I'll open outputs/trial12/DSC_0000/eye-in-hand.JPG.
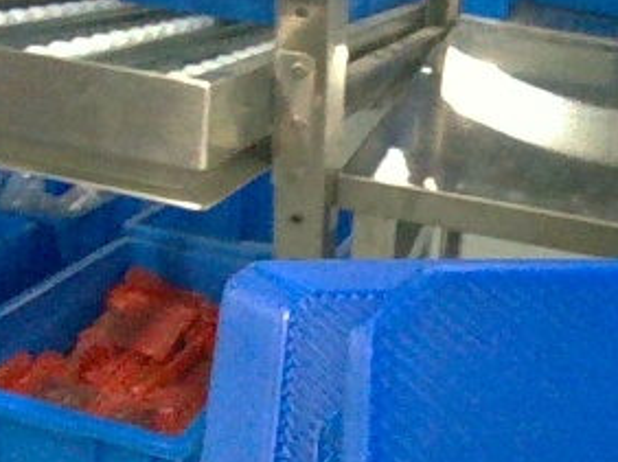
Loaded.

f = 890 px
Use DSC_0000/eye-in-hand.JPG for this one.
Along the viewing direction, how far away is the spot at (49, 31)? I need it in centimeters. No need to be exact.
104 centimeters

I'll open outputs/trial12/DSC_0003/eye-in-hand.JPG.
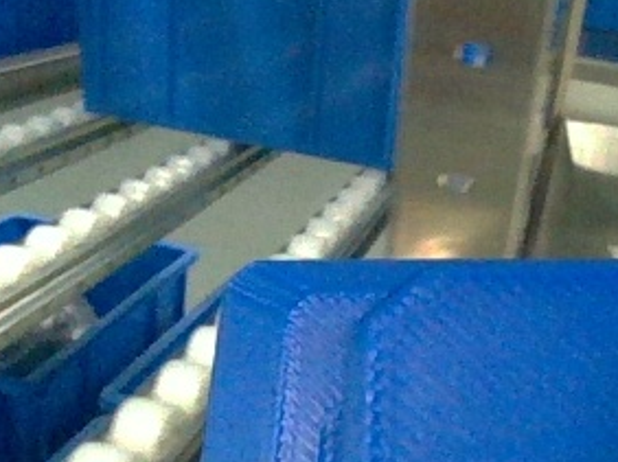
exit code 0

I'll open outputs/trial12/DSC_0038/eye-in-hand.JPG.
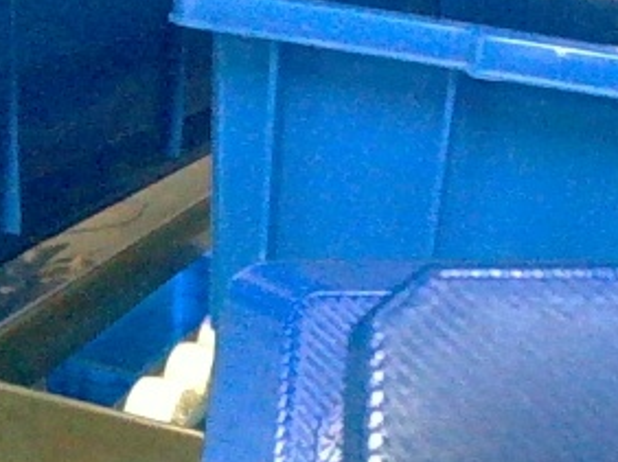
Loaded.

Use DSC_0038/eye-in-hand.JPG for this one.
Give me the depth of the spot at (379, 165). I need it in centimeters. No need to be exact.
32 centimeters

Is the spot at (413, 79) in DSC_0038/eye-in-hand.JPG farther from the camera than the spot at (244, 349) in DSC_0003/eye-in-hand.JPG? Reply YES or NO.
YES

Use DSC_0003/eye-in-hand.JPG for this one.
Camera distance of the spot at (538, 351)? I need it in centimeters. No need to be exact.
6 centimeters

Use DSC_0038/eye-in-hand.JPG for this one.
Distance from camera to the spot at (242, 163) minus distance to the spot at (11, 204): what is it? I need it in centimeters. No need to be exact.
-12 centimeters

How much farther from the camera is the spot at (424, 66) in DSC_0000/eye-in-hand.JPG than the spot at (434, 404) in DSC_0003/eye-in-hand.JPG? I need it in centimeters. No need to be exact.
111 centimeters

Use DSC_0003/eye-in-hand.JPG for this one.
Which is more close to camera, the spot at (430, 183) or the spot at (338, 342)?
the spot at (338, 342)

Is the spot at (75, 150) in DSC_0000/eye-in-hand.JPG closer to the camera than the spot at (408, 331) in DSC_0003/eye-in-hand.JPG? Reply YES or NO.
NO

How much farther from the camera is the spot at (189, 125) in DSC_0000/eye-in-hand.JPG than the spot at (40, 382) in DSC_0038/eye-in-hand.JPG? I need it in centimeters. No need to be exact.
26 centimeters

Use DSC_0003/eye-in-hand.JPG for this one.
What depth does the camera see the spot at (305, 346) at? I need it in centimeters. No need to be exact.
7 centimeters

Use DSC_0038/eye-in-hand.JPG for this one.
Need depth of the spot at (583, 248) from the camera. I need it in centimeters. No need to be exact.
31 centimeters

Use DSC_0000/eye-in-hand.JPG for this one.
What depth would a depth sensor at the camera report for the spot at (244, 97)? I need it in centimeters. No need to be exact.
75 centimeters

